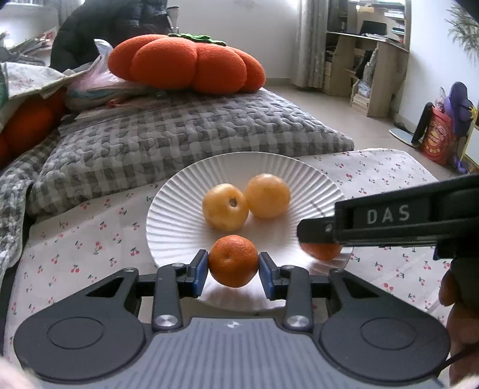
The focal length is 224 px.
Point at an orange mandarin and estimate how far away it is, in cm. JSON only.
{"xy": [233, 258], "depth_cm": 12.9}
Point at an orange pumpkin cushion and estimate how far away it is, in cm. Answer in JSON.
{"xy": [185, 65], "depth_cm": 33.9}
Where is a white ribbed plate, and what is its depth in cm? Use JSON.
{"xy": [167, 210], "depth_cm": 23.5}
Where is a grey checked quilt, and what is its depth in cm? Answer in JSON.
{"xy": [180, 129], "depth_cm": 32.6}
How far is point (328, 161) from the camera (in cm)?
35.7
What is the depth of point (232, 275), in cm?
12.9
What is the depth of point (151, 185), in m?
0.31
